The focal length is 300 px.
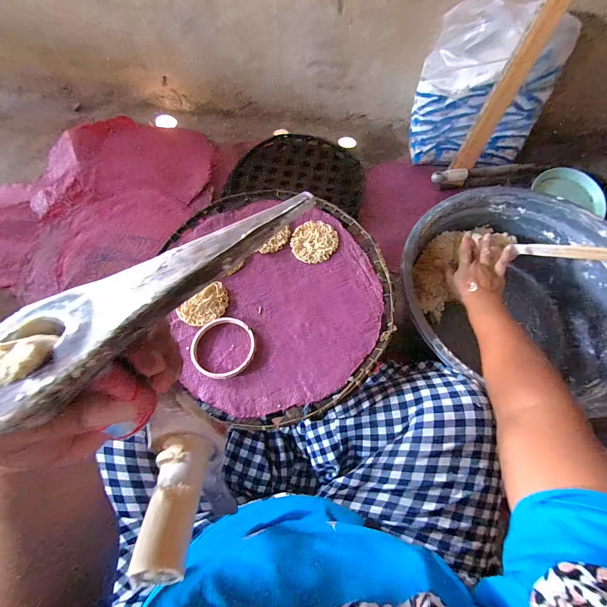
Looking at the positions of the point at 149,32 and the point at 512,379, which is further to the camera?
the point at 149,32

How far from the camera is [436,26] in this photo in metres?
0.68

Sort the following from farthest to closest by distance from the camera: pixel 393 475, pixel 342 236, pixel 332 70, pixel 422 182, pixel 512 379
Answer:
pixel 422 182
pixel 332 70
pixel 342 236
pixel 393 475
pixel 512 379

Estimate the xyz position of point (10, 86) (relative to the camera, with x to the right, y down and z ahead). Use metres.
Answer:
(-0.855, -0.633, 0.871)

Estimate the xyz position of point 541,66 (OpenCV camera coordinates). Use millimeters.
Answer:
(480, -478, 604)

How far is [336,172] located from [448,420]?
0.65 meters

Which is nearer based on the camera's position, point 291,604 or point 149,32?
point 291,604

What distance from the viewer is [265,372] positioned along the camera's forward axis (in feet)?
1.37

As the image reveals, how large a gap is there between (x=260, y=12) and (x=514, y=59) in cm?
54.8

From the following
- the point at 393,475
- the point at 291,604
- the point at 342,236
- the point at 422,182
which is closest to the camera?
the point at 291,604

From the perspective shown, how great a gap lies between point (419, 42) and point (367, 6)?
0.497 ft

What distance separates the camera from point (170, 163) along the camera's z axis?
2.665 ft

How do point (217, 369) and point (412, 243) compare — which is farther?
point (412, 243)

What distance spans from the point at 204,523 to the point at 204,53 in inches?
40.92

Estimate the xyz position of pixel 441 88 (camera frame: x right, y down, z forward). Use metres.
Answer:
(0.326, -0.507, 0.707)

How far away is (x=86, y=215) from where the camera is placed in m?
0.75

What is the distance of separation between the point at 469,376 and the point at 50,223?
0.98 m

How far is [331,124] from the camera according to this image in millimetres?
881

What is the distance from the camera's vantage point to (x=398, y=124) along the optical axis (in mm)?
882

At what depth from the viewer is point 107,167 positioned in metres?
0.80

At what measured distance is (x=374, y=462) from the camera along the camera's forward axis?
0.42m

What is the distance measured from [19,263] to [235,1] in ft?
2.61

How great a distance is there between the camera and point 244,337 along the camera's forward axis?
44.1 cm
